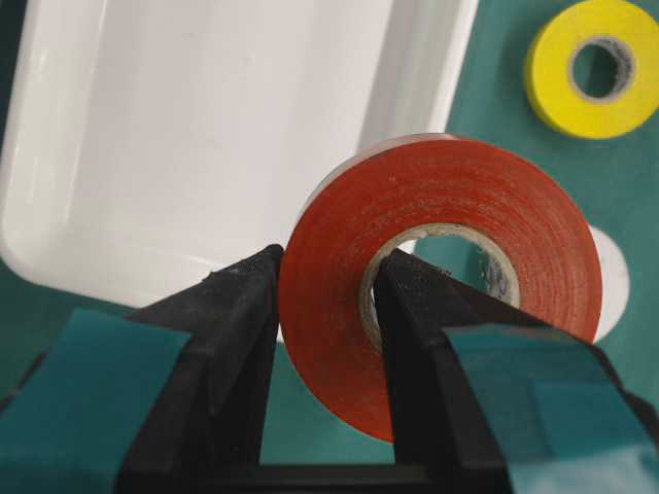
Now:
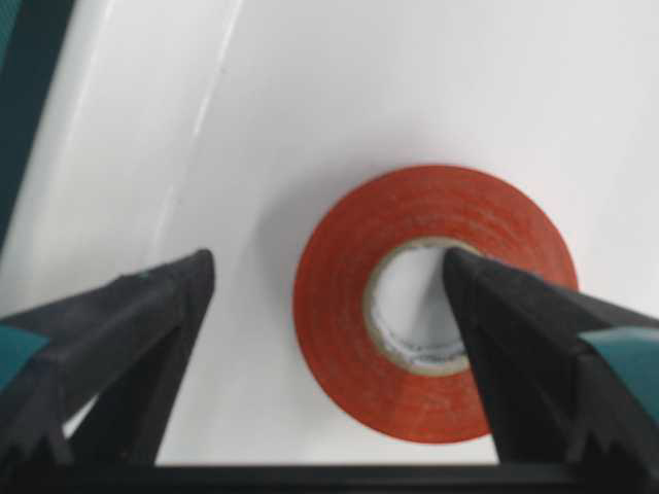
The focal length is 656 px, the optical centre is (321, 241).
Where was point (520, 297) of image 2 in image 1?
on the gripper
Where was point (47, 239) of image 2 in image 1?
[31, 81]
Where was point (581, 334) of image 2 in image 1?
on the gripper
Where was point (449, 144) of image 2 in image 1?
[226, 22]
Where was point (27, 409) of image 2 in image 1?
on the gripper
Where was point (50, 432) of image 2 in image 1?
on the gripper
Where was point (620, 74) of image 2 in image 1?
out of view
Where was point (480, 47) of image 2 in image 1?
out of view
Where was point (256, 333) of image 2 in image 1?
[144, 133]
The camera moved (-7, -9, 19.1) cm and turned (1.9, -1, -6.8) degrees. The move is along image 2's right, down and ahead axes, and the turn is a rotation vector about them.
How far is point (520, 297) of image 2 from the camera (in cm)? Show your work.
Same point in image 1: it moves with the camera, so can't triangulate
Depth by eye ≈ 12.1 cm
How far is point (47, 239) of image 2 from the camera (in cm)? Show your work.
Same point in image 1: (31, 81)
Lens distortion: small
With the camera's turn undone = (31, 81) rotated by (-1.9, 1, 6.8) degrees = (66, 73)
Disparity in y = 73 − 239 = -166 px
Pixels from centre = 73 − 241 = -168 px
Depth = (focal length × move down − pixels from centre × move ahead) ÷ disparity = (656 × (-9) − (-168) × 19.1) ÷ (-166) = (-5904 − (-3208.8)) ÷ (-166) = -2695.2 ÷ (-166) = 16.2 cm
